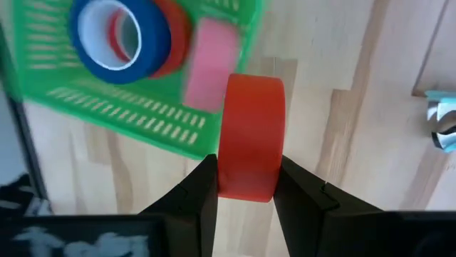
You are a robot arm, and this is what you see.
Question: If the arm must stay on the far side of the red tape roll seen at [251, 147] from the blue roll seen at [92, 11], which side of the red tape roll seen at [251, 147] should it be on, left or right?
Answer: right

Question: Towing the red tape roll seen at [251, 147] and the blue roll seen at [92, 11] away from the lens together, is the blue roll seen at [92, 11] the trailing one?
Answer: no

Question: To widen the gap between the blue roll seen at [92, 11] and the pink roll seen at [214, 56] by nudging only the pink roll seen at [214, 56], which side of the pink roll seen at [214, 56] do you touch, right or left, in the camera's view?
Answer: left

